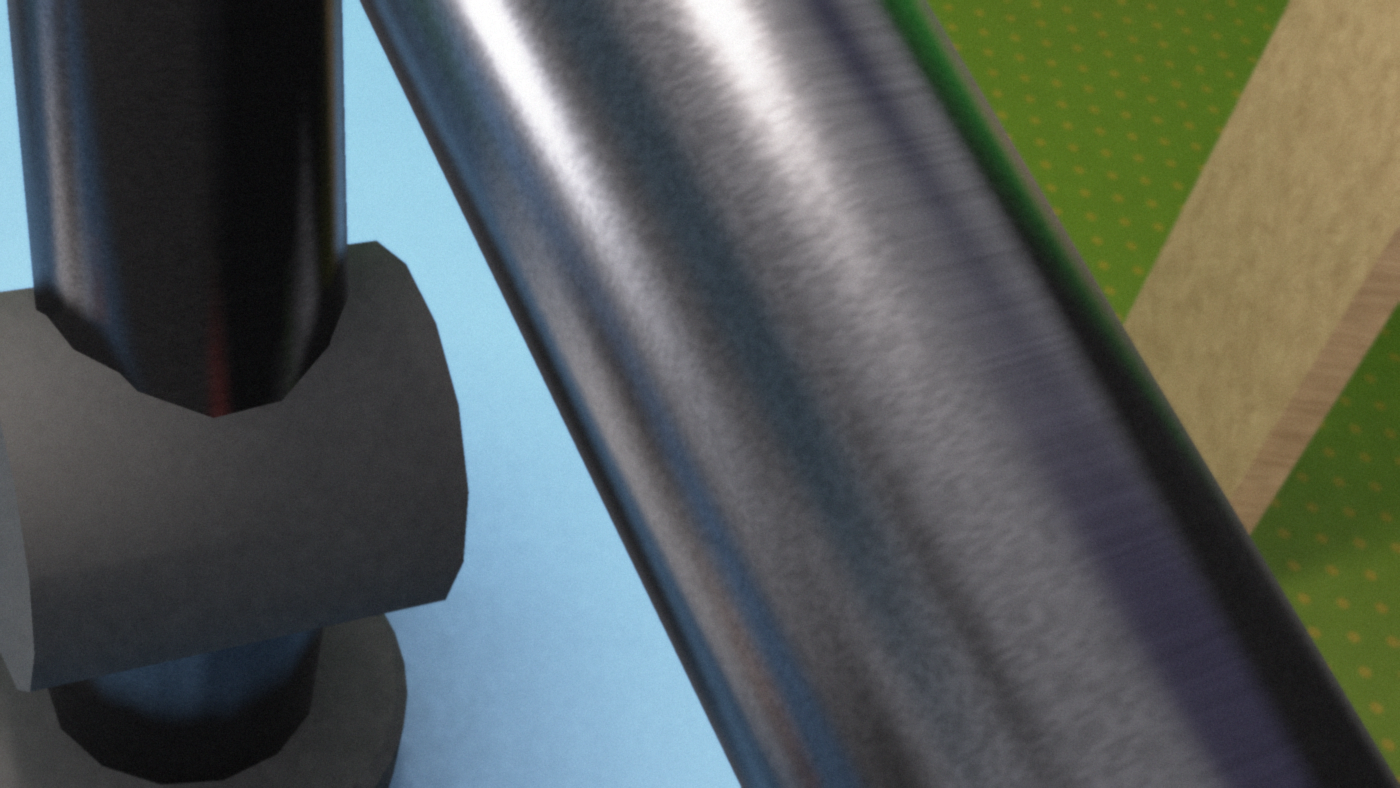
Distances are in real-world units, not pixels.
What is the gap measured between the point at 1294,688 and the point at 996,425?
0.163 ft

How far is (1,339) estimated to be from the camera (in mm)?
501

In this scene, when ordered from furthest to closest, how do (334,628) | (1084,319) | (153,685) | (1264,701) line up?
(334,628), (153,685), (1084,319), (1264,701)

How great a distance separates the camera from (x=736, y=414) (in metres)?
0.272

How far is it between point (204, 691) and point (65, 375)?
11.1 cm

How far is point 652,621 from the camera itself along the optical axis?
722 millimetres

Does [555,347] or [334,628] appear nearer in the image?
[555,347]

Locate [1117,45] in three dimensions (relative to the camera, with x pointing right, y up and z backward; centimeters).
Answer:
(51.0, 42.6, -252.6)

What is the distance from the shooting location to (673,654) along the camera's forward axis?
0.714 m

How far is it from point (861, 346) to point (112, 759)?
15.34 inches

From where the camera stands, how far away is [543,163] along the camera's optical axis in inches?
11.52

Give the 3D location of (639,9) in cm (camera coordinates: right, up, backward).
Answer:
(-0.8, 5.3, -28.7)

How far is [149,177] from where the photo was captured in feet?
1.570

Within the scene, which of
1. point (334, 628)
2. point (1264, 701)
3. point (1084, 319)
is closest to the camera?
point (1264, 701)

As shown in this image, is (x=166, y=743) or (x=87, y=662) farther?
(x=166, y=743)

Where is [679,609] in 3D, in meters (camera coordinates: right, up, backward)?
(-0.003, -0.030, -0.286)

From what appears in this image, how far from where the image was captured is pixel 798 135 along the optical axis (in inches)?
11.00

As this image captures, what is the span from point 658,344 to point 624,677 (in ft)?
1.431

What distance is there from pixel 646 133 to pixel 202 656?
12.48 inches

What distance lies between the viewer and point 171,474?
50.0cm

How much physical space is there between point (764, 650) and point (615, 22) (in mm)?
89

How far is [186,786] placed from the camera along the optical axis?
596mm

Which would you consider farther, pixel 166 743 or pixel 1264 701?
pixel 166 743
